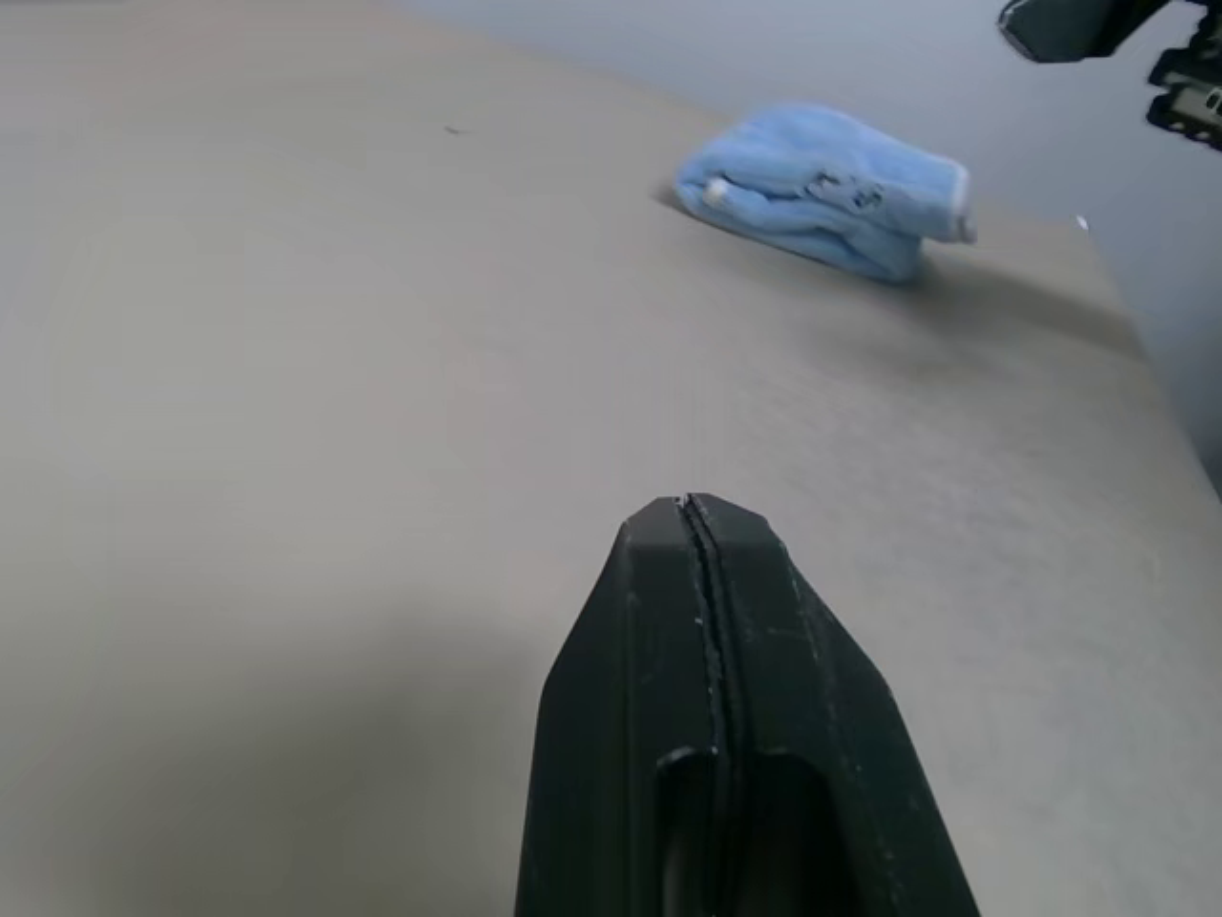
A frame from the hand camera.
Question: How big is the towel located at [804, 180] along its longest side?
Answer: 15.9 cm

